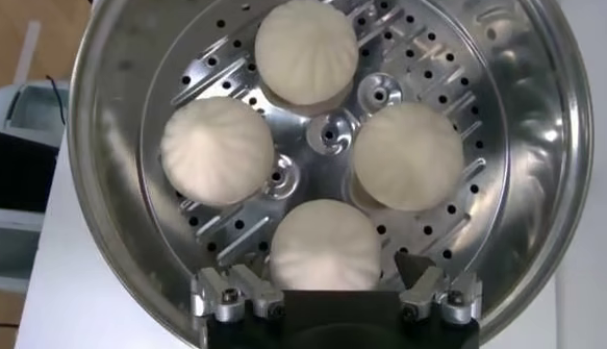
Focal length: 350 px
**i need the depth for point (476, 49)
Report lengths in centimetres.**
26.2

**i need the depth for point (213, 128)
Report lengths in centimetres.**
21.5

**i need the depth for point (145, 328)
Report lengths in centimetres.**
37.1

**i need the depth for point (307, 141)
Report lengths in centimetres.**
26.3

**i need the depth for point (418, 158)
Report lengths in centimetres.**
22.3

